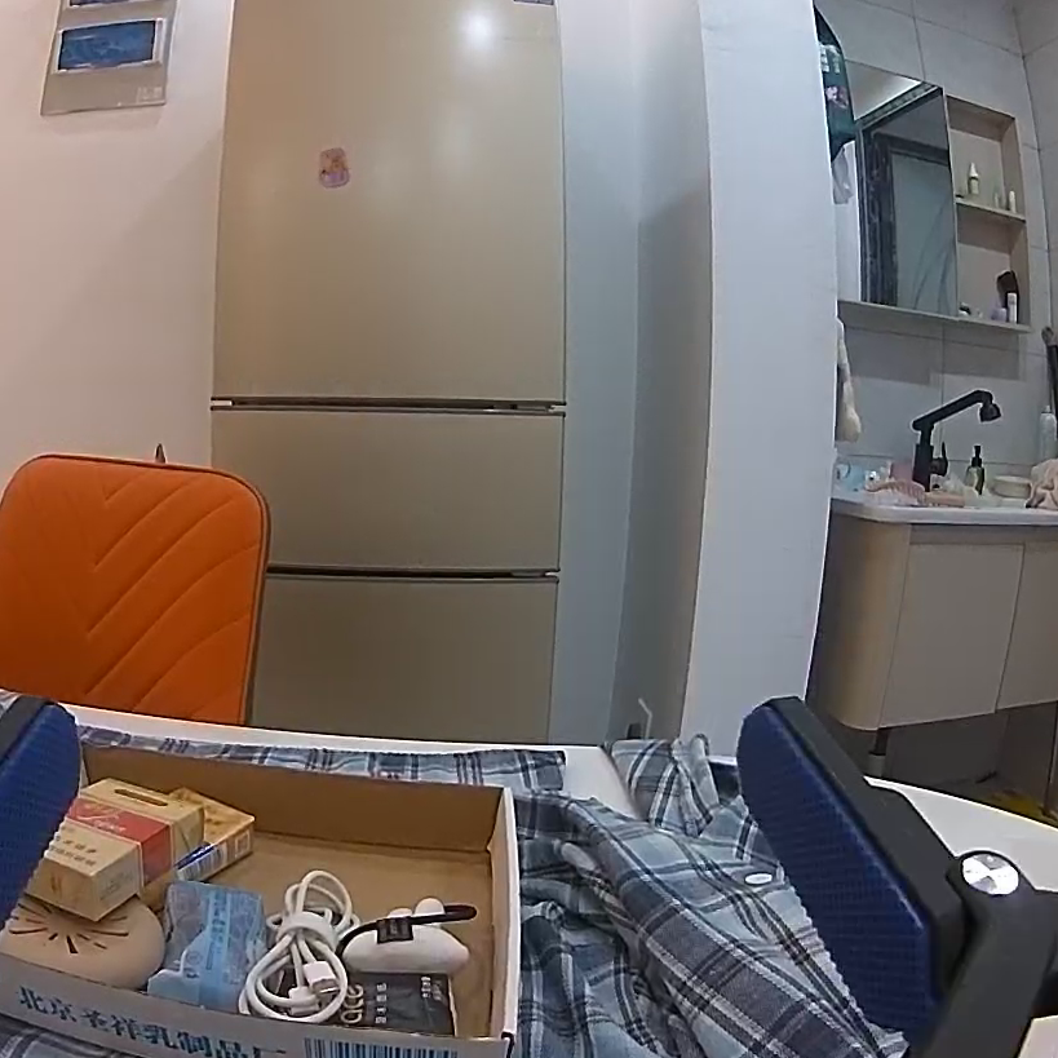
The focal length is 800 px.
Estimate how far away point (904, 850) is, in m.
0.066
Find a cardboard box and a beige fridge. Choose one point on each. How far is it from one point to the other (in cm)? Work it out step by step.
Cardboard box: at (399, 844), depth ≈ 38.5 cm
Beige fridge: at (393, 115), depth ≈ 111.7 cm
Difference in the image plane ≈ 73.3 cm
Depth difference = 111.7 - 38.5 = 73.2 cm
Total distance = √(difference in the image plane² + depth difference²) = √(73.3² + 73.2²) = 103.6 cm
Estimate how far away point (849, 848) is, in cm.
7.2
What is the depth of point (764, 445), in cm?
121.8
